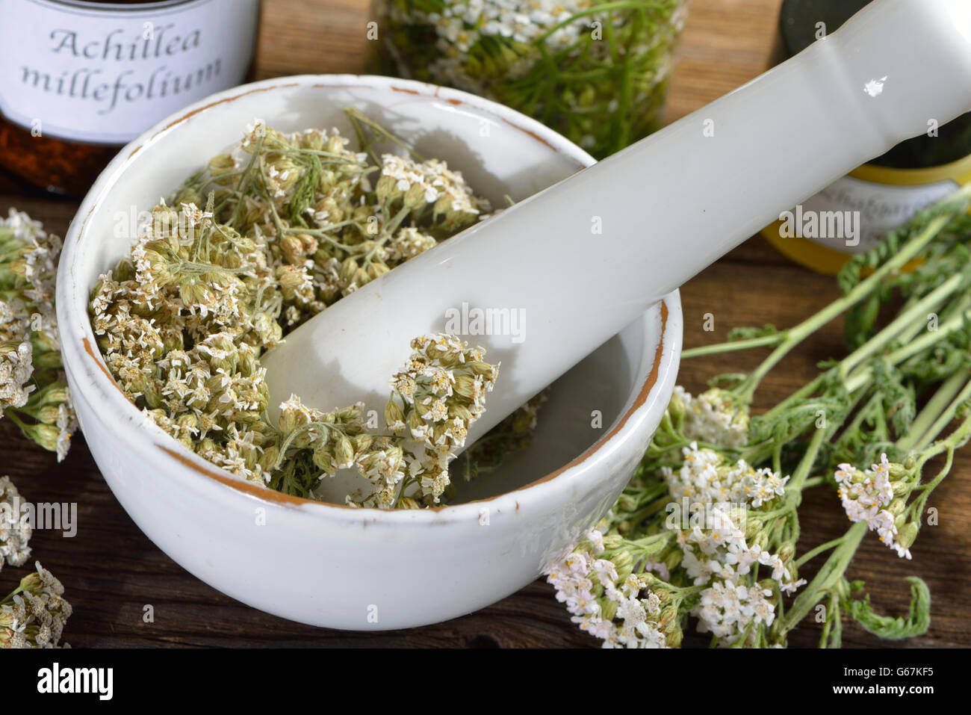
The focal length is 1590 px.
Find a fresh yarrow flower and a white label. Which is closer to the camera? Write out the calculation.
Fresh yarrow flower: at (733, 577), depth ≈ 27.8 cm
White label: at (865, 211), depth ≈ 35.2 cm
Comparison: 27.8 < 35.2
Closer to the camera: fresh yarrow flower
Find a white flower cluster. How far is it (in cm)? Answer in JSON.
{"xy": [439, 406], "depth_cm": 25.4}
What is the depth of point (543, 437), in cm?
29.8
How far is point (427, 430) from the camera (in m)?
0.256
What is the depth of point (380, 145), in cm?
30.3
